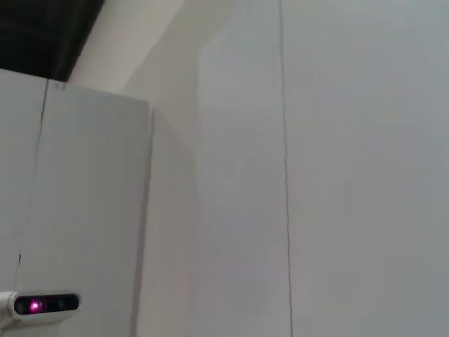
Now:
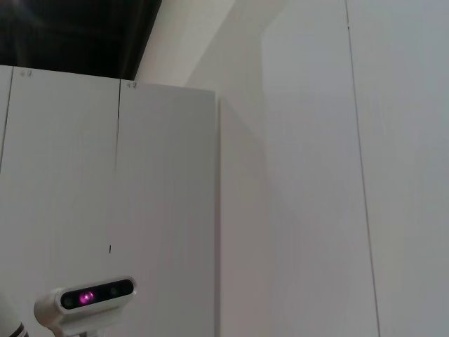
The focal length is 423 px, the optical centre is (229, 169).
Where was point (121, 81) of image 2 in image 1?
[48, 82]
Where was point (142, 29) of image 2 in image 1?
[78, 32]
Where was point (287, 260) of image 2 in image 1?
[210, 278]
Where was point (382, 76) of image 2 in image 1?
[311, 100]
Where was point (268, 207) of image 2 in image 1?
[195, 223]
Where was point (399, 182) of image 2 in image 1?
[321, 203]
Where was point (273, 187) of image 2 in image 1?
[201, 203]
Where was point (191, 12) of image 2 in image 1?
[130, 20]
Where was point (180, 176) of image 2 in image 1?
[106, 187]
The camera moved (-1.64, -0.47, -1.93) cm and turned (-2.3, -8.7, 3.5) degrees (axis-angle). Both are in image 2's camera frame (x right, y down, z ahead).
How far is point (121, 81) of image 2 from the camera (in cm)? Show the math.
In image 1: (48, 82)
Lens distortion: small
Without the rotation = (48, 82) rotated by (2.3, 8.7, -3.5) degrees = (114, 78)
Disparity in x = 114 - 121 = -7 px, too small to triangulate
Estimated depth: about 157.7 cm
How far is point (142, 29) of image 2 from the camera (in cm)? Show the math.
In image 1: (78, 32)
Lens distortion: small
Without the rotation = (78, 32) rotated by (2.3, 8.7, -3.5) degrees = (137, 27)
Disparity in x = 137 - 142 = -5 px, too small to triangulate
Estimated depth: about 321.9 cm
